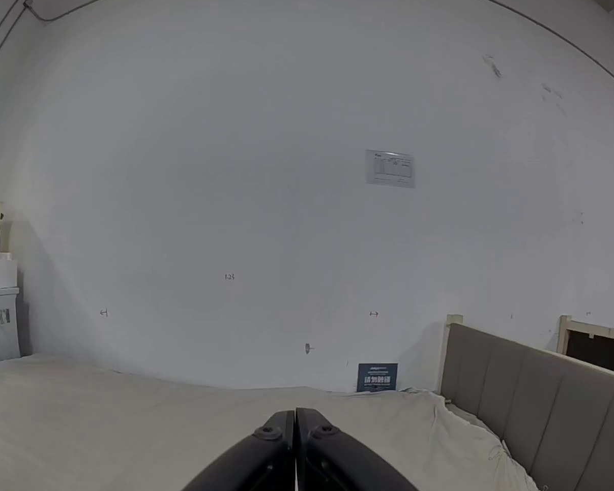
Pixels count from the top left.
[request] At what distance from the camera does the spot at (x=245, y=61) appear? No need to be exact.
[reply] 128 centimeters
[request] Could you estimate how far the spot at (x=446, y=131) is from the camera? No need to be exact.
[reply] 126 centimeters
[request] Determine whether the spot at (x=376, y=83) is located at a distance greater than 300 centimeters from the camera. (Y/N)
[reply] N
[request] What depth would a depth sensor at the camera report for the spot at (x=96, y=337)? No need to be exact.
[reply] 111 centimeters
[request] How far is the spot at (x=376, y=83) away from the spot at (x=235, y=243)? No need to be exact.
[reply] 103 centimeters
